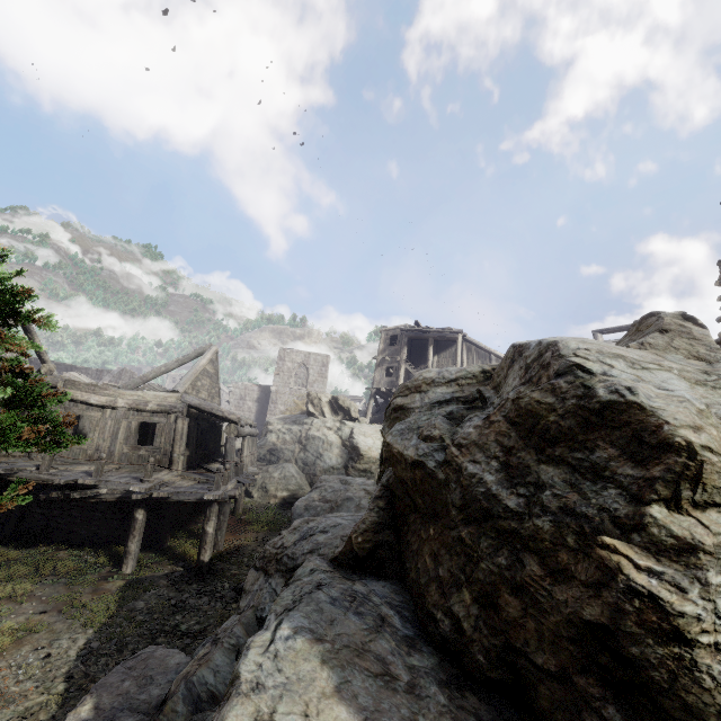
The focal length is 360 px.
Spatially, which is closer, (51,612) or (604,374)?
(604,374)

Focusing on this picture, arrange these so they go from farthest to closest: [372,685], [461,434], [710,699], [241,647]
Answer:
1. [241,647]
2. [461,434]
3. [372,685]
4. [710,699]

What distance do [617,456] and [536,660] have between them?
65.4 inches

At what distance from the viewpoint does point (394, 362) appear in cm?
3094

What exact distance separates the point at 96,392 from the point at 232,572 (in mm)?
8732

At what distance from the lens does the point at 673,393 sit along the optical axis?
2.82 meters

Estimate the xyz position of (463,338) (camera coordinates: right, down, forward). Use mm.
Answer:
(8962, -1910, 31344)

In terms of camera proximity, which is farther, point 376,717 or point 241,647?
point 241,647

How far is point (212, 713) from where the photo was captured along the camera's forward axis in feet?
15.0

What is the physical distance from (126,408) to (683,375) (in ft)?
53.7

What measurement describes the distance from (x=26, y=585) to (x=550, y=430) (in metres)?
13.4

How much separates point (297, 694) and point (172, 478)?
12.0 metres

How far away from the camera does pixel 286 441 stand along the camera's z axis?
2645cm

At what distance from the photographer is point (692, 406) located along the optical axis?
2705 millimetres

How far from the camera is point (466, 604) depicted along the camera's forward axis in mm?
3404

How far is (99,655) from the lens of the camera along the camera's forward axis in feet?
24.4

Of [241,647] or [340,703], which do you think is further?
[241,647]

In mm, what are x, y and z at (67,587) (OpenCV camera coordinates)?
(-8064, 6238, 9906)

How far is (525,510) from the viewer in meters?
3.15

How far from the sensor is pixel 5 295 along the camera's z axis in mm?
4871

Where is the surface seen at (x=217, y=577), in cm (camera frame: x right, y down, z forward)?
(-441, 671, 1116)

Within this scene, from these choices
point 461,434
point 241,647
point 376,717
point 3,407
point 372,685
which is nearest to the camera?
point 376,717

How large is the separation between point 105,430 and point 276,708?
14.3m
